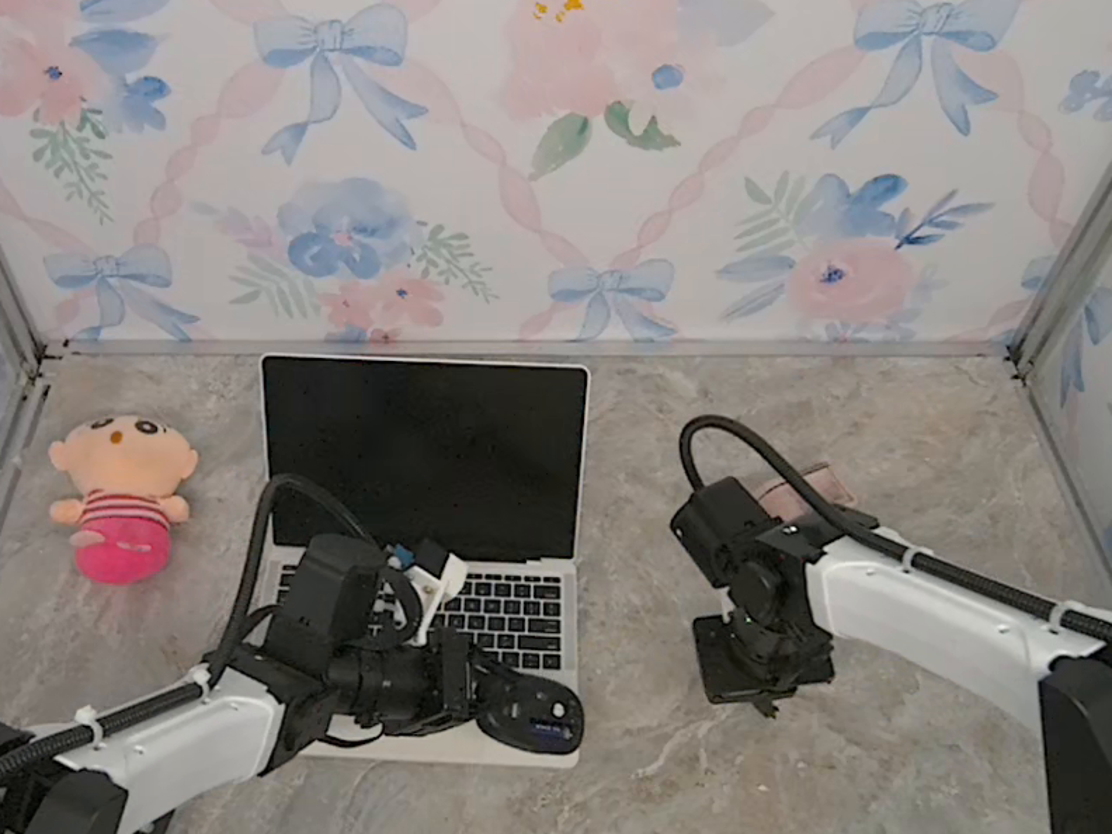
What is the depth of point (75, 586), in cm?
102.3
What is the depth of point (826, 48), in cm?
98.7
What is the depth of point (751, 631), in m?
0.753
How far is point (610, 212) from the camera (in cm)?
112.2
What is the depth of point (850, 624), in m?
0.647
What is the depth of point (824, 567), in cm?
64.8
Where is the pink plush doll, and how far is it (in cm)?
(127, 472), 103.5 cm
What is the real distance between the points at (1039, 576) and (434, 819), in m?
0.640
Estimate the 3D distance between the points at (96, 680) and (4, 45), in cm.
59.3
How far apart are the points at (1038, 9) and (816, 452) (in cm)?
46.3
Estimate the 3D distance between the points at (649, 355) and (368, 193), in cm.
37.3
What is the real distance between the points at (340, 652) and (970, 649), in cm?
41.1
